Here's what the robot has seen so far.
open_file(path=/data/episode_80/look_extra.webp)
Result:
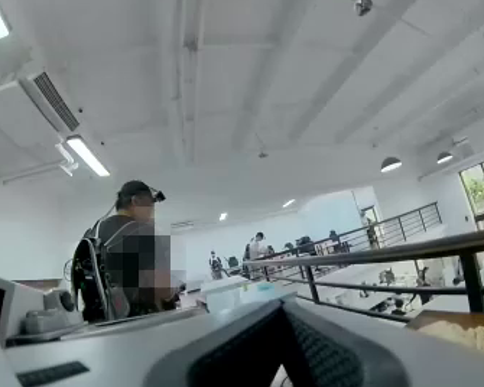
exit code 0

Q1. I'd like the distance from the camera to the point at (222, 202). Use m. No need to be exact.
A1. 4.9 metres

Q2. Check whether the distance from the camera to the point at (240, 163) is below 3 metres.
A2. no

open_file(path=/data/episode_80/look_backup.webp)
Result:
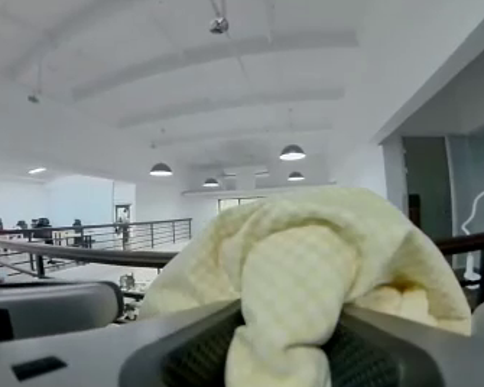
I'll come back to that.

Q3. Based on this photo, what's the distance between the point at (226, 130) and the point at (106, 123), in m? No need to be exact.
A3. 2.9 metres

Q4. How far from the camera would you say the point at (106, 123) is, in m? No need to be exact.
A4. 4.9 metres

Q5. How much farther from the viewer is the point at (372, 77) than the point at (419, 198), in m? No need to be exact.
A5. 0.5 metres

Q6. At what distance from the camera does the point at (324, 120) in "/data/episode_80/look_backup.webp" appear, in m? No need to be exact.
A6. 4.9 metres

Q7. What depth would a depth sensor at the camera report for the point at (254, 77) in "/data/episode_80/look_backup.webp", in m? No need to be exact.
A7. 3.6 metres

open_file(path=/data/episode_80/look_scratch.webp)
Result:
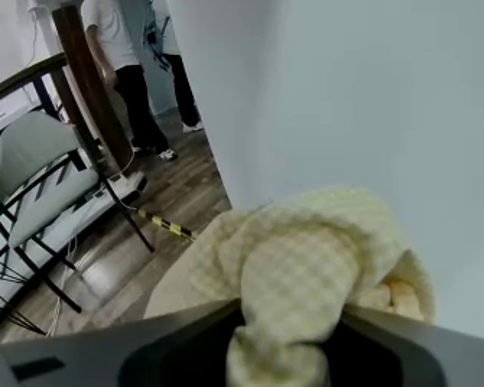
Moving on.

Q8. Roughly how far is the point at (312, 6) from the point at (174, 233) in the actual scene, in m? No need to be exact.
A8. 1.1 metres

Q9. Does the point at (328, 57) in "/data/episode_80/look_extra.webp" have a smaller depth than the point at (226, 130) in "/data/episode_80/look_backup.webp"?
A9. yes

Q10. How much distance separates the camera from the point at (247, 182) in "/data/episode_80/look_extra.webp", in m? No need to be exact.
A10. 5.0 metres

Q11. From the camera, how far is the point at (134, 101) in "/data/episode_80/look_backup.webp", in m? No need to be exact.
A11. 4.3 metres

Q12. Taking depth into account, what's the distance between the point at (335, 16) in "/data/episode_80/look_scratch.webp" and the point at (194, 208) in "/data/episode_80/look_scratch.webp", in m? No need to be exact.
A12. 1.1 metres

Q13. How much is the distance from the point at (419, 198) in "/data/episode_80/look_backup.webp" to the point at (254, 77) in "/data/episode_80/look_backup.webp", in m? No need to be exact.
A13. 3.3 metres

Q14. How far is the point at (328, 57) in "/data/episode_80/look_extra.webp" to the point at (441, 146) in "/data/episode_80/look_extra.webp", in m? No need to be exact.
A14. 4.9 metres

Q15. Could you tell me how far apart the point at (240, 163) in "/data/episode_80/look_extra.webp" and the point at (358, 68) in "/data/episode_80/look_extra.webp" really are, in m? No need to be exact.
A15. 3.1 metres

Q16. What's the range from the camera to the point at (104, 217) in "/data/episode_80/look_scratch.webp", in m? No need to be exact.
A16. 1.4 metres

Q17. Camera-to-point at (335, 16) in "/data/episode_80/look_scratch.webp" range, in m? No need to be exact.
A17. 0.2 metres

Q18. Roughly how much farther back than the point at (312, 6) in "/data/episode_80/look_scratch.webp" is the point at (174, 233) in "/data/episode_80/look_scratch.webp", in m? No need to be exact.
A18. 0.9 metres

